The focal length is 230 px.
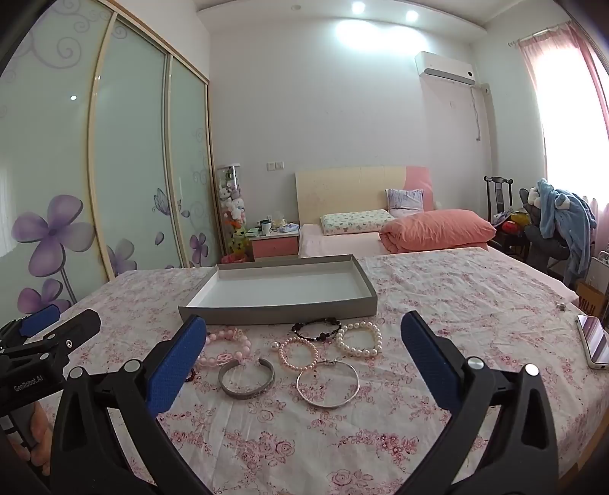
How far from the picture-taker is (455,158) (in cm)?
227.2

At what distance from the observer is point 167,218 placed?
4.995 feet

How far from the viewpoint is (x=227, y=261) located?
215.0cm

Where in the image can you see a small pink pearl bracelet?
(297,354)

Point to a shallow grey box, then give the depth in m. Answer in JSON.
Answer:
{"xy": [277, 316], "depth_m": 0.345}

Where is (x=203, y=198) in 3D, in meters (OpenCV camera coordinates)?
(-0.984, -0.474, 2.113)

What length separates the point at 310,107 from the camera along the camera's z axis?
217.5 centimetres

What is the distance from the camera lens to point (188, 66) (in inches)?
60.66

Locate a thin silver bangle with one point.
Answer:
[327,384]

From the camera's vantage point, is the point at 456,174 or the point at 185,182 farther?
the point at 456,174

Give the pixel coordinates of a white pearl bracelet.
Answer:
(359, 338)

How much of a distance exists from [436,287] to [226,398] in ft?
1.313

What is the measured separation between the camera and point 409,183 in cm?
229.0

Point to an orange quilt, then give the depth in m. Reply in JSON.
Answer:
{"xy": [437, 228], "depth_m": 1.208}

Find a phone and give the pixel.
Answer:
(593, 340)

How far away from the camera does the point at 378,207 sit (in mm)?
2361

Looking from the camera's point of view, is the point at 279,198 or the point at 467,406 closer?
the point at 467,406

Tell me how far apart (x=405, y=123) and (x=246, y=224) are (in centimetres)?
212.2

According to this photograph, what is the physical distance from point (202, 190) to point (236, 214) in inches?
16.87

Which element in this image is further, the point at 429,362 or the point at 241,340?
the point at 241,340

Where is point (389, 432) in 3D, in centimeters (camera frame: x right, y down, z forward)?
(7.8, 16.9, 15.4)

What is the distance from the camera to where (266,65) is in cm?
202.8

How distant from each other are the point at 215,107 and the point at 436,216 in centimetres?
243.3
